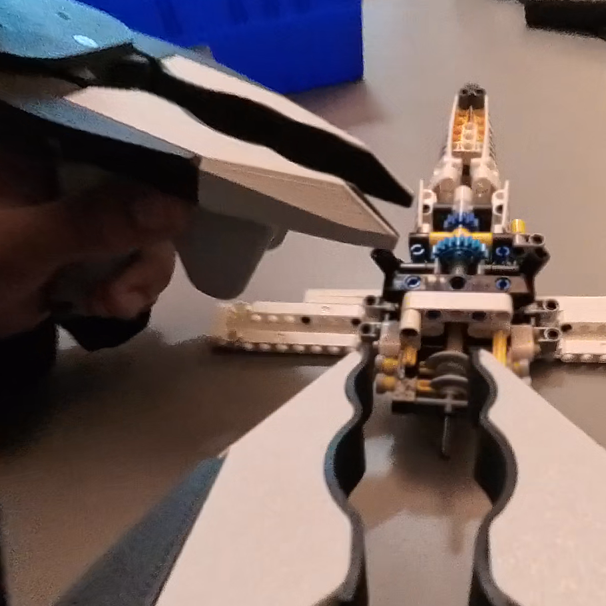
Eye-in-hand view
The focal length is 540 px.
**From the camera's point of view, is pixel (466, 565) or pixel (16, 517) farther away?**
pixel (16, 517)

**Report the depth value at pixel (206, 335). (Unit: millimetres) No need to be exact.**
about 279 millimeters

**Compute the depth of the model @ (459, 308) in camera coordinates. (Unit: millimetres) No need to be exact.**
about 181 millimeters

